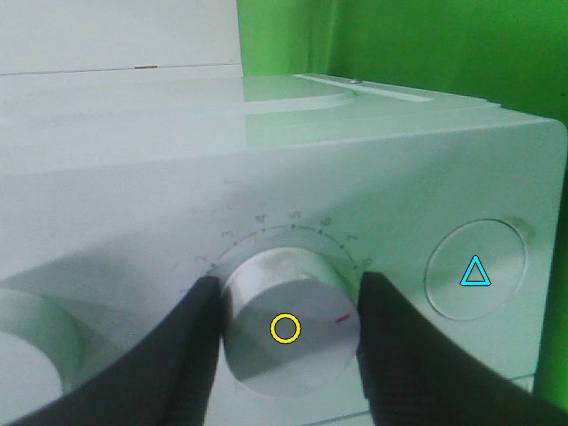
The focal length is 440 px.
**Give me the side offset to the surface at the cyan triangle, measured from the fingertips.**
5.8 centimetres right

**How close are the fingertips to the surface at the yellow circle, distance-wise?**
1.1 centimetres

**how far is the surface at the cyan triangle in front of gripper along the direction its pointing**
1.5 centimetres

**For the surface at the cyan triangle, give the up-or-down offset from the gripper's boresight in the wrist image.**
0.3 centimetres up

